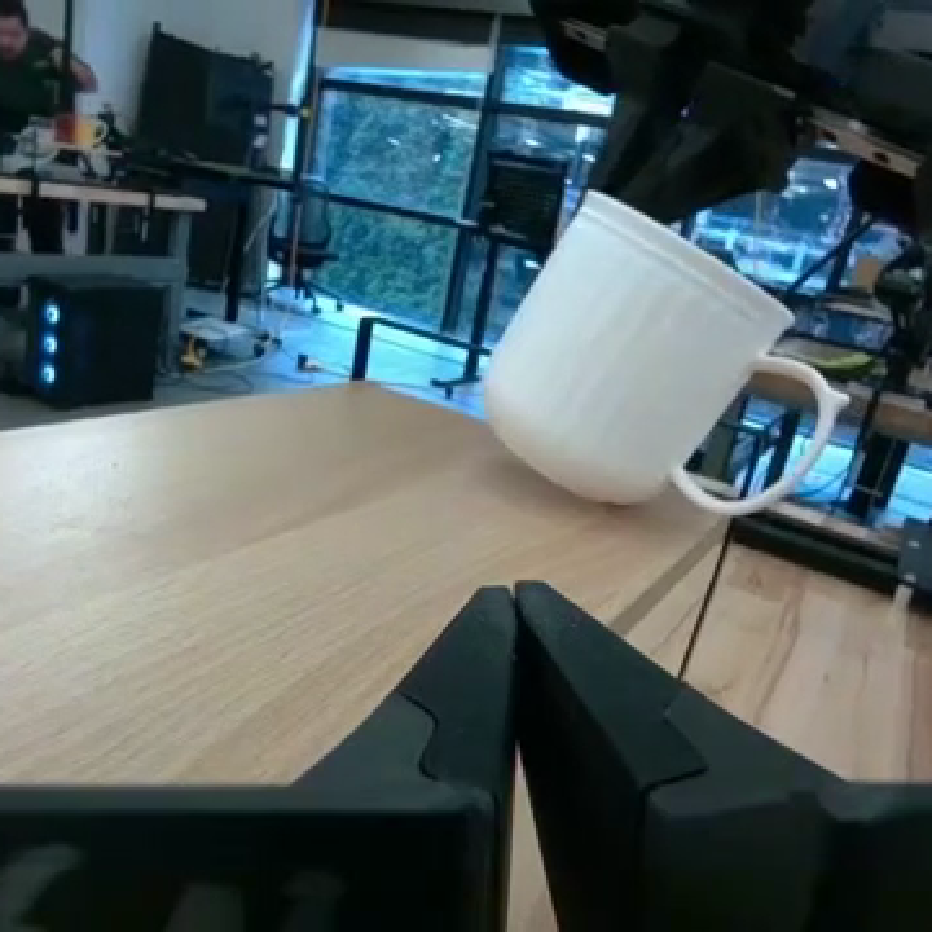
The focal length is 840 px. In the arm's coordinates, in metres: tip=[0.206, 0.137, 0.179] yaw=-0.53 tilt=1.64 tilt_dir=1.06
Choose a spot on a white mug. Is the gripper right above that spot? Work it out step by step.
White mug: at (643, 335)
Going straight down, the gripper lands at: (432, 929)
Gap right in the image ≈ 0.052 m
Gap up in the image ≈ 0.170 m
Image right, in the arm's axes = (cos(yaw), sin(yaw)) = (cos(-0.53), sin(-0.53)) = (0.863, -0.506)
Image up, in the arm's axes = (-sin(yaw), cos(yaw)) = (0.506, 0.863)
Move = gap right × image right + gap up × image up = 0.052 × (0.863, -0.506) + 0.170 × (0.506, 0.863) = (0.131, 0.120) m
Goal = tip + move = (0.206, 0.137) + (0.131, 0.120) = (0.337, 0.257) m
Length of the move = √(0.131² + 0.120²) = 0.178 m
Lined up (within 0.02 m)? 0.178 ≥ 0.02, so no
